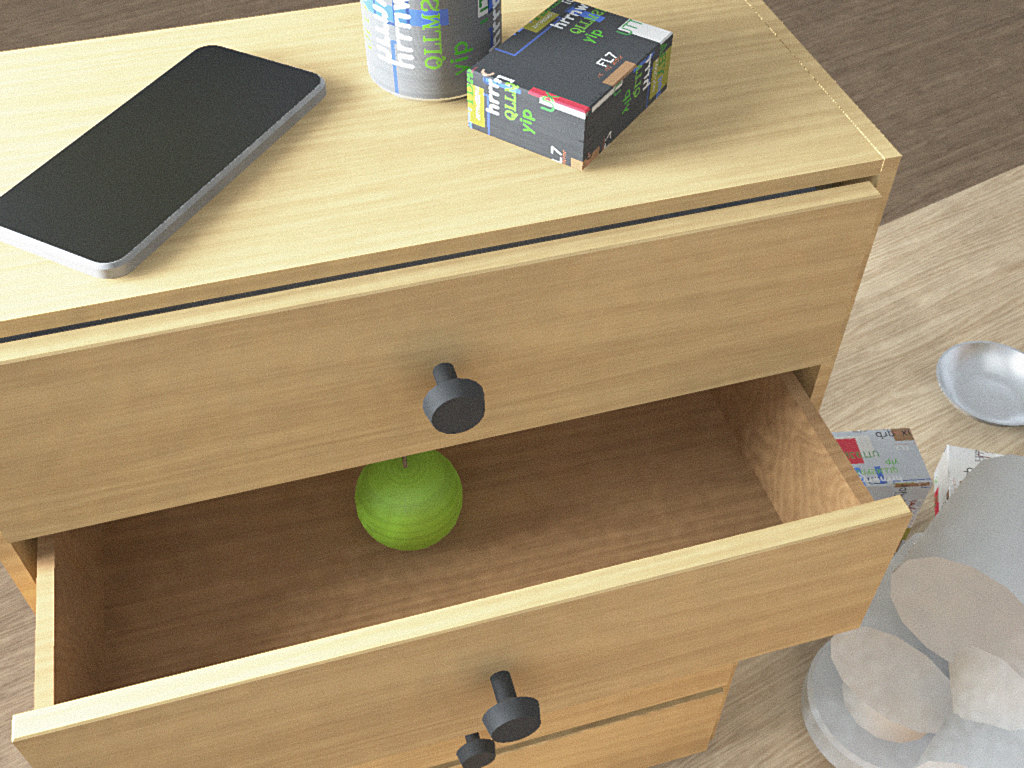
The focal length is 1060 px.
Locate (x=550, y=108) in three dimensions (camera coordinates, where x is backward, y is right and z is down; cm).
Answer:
(-45.7, 1.7, -11.9)

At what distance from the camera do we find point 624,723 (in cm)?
82.3

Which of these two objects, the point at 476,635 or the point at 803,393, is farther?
the point at 803,393

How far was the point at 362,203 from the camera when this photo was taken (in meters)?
0.456

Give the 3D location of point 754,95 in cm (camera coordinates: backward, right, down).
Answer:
(-51.2, 11.7, -13.9)

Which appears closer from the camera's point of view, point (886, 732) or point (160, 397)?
point (160, 397)

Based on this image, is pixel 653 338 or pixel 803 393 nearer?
pixel 653 338

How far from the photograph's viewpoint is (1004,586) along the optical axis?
670 millimetres

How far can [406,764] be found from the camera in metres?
0.766

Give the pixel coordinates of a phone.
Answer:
(155, 160)

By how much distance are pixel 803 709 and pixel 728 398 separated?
0.402 metres

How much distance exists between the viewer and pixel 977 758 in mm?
702

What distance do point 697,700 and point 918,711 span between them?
16.5 centimetres

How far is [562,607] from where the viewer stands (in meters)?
0.478

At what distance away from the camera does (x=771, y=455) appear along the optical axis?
62.9 centimetres

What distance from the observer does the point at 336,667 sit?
0.460 m

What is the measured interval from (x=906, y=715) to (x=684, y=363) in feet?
1.489

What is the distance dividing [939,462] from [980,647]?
426mm
